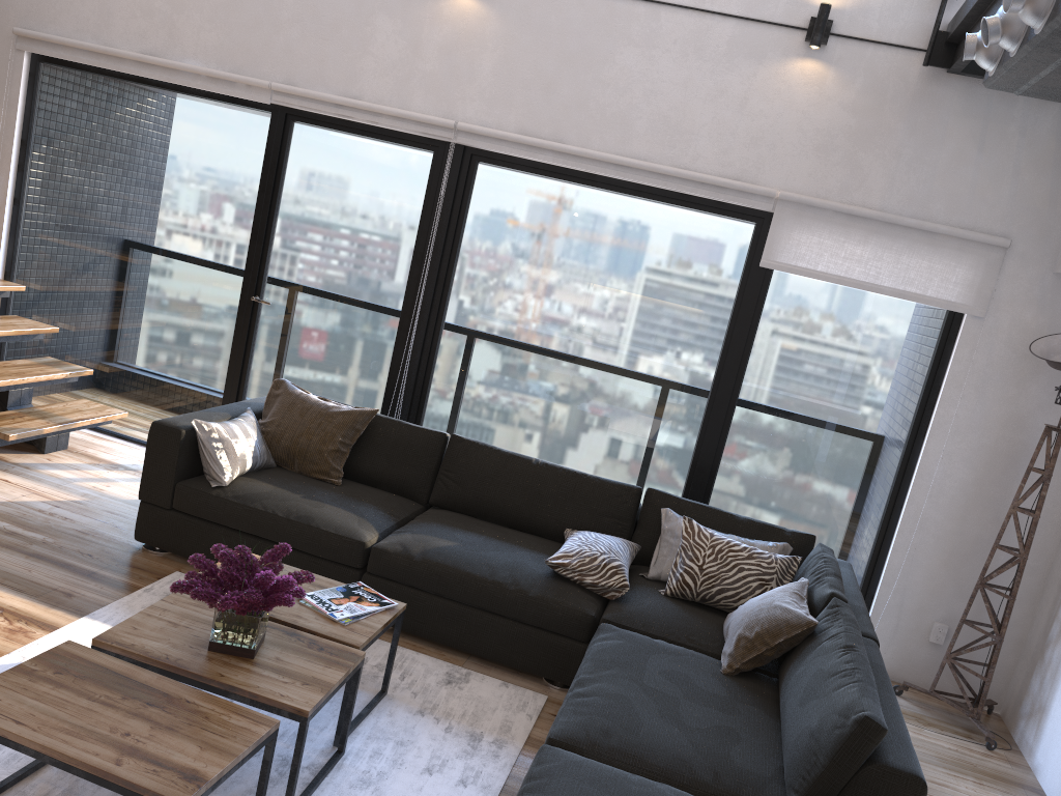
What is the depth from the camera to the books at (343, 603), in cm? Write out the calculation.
Edge pixels: (300, 601), (396, 604)
True size parallel to the image plane ≈ 32.3 cm
Apparent size = √((396 - 300)² + (604 - 601)²) = 96 px
Focal length ≈ 920 px
Distance = focal length · true size / apparent size = 920 · 32.3 / 96 = 309.5 cm
